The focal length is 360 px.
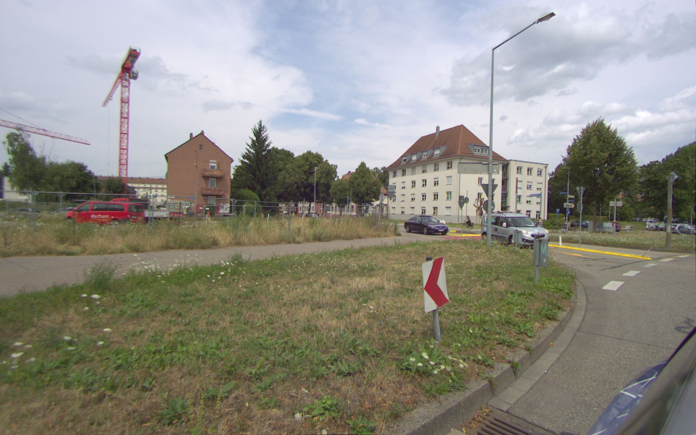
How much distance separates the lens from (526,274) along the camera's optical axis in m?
7.96

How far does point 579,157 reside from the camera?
3740cm

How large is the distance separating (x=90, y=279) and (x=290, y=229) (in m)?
12.4

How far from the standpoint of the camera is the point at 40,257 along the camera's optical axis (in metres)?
10.1

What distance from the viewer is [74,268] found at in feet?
28.9

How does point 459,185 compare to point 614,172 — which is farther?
point 459,185

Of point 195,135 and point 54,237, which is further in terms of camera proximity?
point 195,135

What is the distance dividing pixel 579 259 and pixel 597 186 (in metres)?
31.9

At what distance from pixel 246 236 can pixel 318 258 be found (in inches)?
224

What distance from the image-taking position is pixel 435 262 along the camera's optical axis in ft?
35.1

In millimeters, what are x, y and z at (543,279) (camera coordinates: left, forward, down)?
(-4143, 7427, 1310)

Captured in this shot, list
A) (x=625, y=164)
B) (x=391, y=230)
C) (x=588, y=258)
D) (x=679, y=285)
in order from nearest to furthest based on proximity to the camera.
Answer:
(x=679, y=285), (x=588, y=258), (x=391, y=230), (x=625, y=164)

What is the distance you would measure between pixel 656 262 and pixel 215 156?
5593cm

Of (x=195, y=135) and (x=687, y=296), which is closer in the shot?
(x=687, y=296)

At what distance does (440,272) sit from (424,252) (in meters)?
4.58

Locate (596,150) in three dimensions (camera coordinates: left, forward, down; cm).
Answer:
(-2519, 3587, -599)

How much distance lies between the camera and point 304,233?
59.3 feet

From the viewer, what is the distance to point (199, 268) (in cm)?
867

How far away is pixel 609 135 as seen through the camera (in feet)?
120

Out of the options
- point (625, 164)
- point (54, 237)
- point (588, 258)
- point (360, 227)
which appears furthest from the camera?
point (625, 164)

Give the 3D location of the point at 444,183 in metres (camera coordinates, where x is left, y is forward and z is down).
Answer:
(-18.74, 66.68, -5.30)

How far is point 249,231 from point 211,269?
7.81 meters

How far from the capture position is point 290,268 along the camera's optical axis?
9.27m
